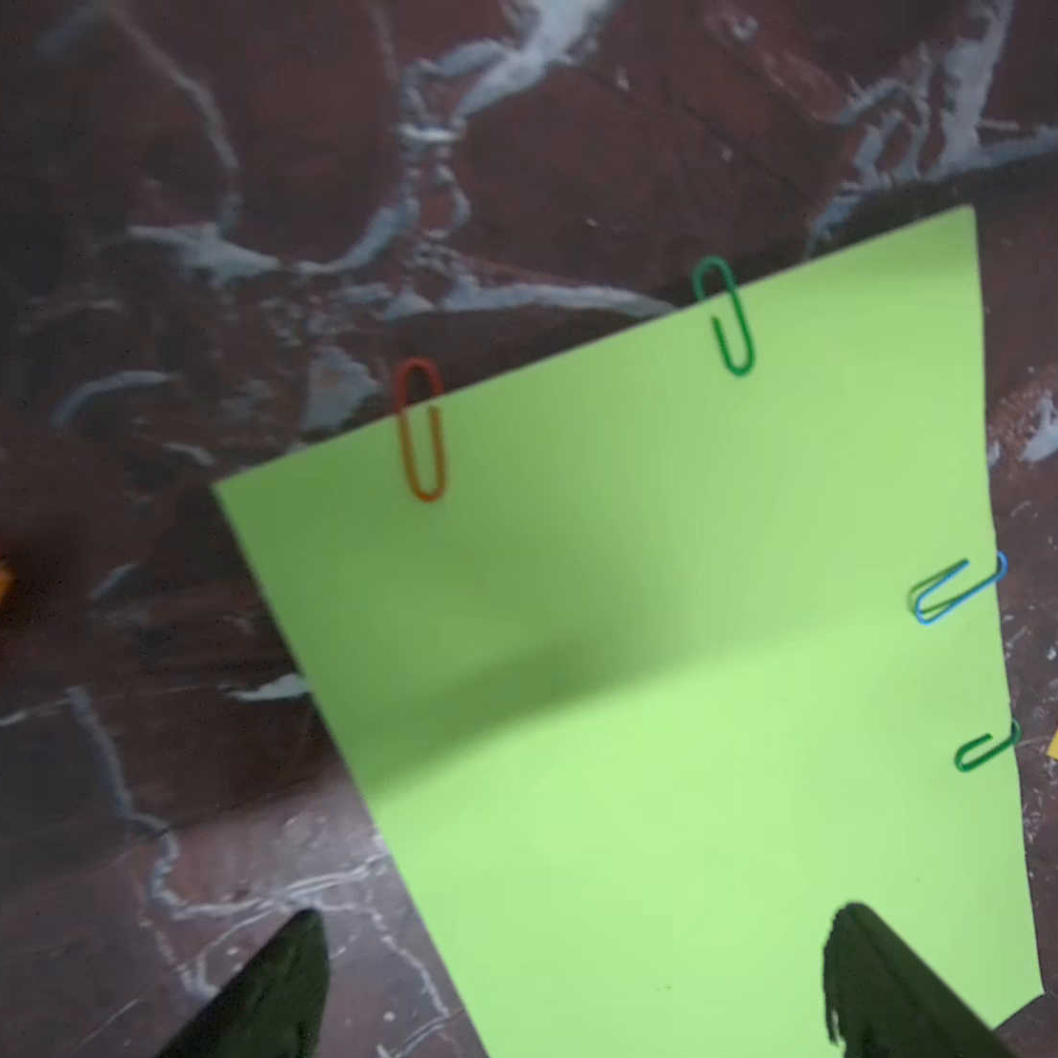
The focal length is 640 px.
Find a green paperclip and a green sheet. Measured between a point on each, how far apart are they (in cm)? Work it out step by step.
Green paperclip: at (711, 264), depth ~ 12.3 cm
Green sheet: at (648, 708), depth ~ 13.7 cm
Difference in the image plane ~ 8.3 cm
Depth difference = 13.7 - 12.3 = 1.4 cm
Total distance = sqrt(difference in the image plane**2 + depth difference**2) = sqrt(8.3**2 + 1.4**2) = 8.4 cm
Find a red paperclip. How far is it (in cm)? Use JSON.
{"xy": [413, 363], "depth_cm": 11.1}
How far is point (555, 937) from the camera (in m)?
0.14
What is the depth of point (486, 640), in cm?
12.3
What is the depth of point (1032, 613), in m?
0.17
